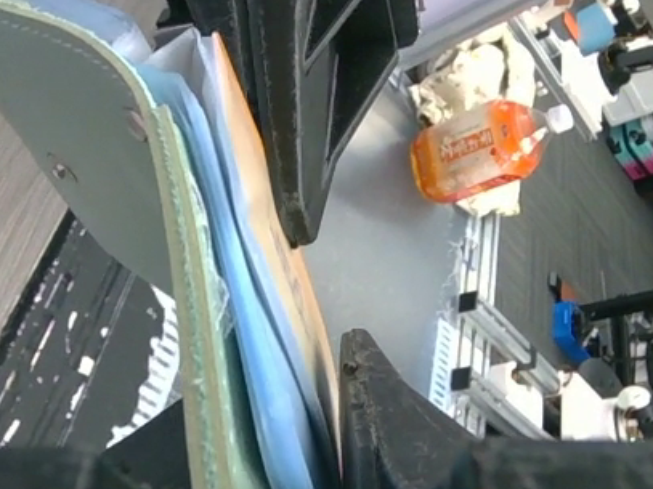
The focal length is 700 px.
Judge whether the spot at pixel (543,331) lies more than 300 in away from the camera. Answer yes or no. No.
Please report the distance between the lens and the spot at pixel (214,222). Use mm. The camera is 91 mm from the spot at pixel (214,222).
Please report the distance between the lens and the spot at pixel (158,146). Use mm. 89 mm or so.
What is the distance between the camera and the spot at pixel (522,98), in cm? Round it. I'd say 103 cm.
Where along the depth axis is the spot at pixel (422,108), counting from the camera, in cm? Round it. I'd say 97 cm.
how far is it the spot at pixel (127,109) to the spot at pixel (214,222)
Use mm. roughly 23 mm
